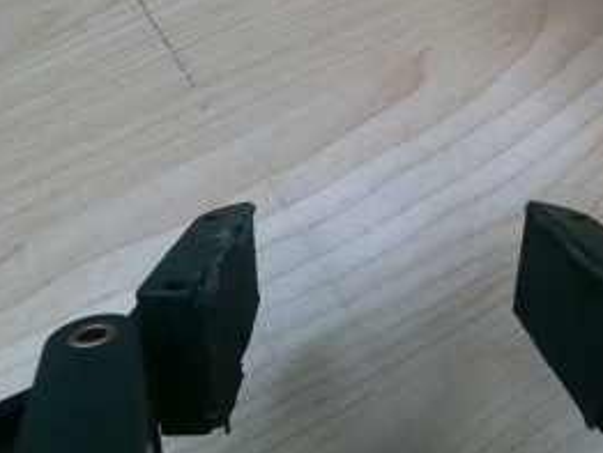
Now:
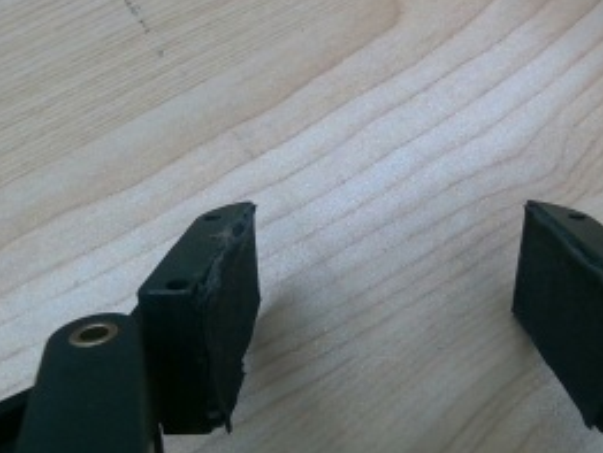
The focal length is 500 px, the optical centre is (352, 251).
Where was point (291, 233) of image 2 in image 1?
[317, 277]
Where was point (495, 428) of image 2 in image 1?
out of view
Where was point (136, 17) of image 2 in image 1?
[183, 72]
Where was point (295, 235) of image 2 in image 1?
[322, 278]
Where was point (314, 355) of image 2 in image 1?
[336, 389]
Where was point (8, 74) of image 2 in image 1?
[67, 121]
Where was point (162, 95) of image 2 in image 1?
[205, 145]
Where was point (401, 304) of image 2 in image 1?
[417, 346]
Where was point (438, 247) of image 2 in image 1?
[451, 294]
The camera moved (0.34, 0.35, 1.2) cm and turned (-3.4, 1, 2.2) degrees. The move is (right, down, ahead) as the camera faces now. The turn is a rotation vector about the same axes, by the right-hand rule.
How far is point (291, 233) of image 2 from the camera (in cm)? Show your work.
Same point in image 1: (317, 277)
Lens distortion: small
Without the rotation = (317, 277) rotated by (3.4, -1, -2.2) degrees = (309, 249)
Shift in x = 309 - 291 = 18 px
Pixels from centre = 309 - 352 = -43 px
Depth = (focal length × move right - pixels from centre × move ahead) / shift = (500 × 0.34 - (-43) × 1.2) / 18 = (170 - (-51.6)) / 18 = 221.6 / 18 = 12.3 cm
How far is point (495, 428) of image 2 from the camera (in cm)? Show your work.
Same point in image 1: out of view, so can't triangulate
Depth by eye ≈ 9.7 cm
